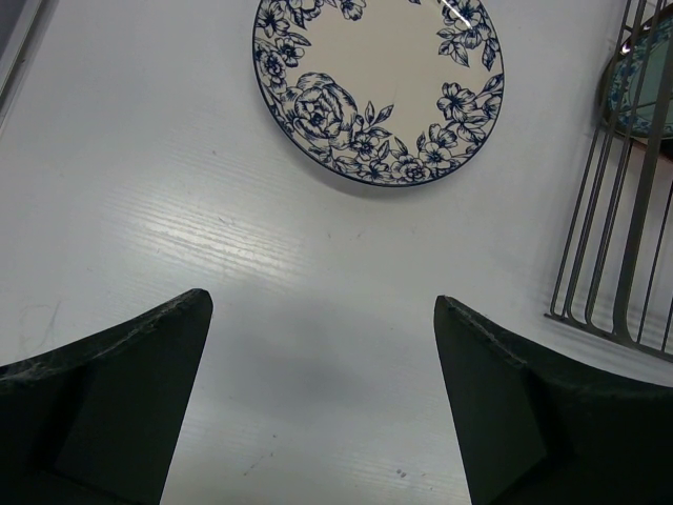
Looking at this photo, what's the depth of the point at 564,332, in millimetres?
400mm

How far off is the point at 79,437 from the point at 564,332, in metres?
0.423m

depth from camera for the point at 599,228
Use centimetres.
41.3cm

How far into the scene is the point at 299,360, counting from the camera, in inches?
13.6in

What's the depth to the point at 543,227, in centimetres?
40.0cm

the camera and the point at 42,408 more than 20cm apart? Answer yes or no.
no

